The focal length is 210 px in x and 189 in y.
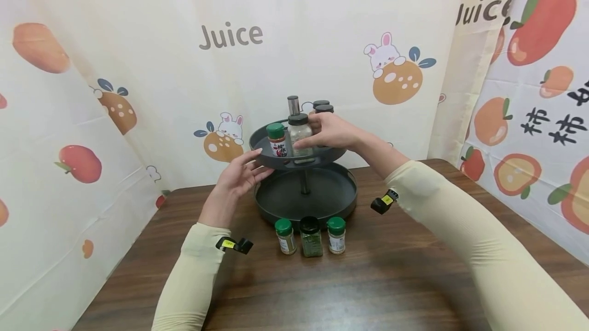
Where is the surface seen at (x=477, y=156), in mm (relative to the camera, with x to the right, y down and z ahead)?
(529, -30, 618)

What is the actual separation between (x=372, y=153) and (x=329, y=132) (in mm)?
89

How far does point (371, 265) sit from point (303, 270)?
0.483ft

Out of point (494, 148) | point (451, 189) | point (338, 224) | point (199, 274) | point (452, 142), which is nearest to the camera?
point (451, 189)

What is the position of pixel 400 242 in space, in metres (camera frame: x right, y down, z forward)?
(0.246, 0.198, 0.495)

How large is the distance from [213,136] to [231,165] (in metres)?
0.284

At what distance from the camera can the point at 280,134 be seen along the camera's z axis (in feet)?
1.470

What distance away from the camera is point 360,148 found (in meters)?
0.382

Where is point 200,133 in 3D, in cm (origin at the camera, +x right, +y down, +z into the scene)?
(-28.8, -11.0, 65.5)

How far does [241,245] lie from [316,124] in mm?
314

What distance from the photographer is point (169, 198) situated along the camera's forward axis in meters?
0.771

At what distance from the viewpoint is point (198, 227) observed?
1.293ft

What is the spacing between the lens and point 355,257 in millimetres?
482

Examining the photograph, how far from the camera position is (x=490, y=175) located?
58.8 centimetres

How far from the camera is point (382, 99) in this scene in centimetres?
64.1

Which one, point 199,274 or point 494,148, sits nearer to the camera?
point 199,274

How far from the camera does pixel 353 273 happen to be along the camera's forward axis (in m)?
0.447

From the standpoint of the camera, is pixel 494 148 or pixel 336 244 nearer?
pixel 336 244

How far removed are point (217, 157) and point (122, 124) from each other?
28.9 centimetres

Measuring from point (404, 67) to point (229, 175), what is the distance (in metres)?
0.562

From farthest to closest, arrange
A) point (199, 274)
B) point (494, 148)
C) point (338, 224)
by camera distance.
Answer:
point (494, 148) > point (338, 224) > point (199, 274)

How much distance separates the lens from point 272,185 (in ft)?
2.388

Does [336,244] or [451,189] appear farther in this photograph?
[336,244]
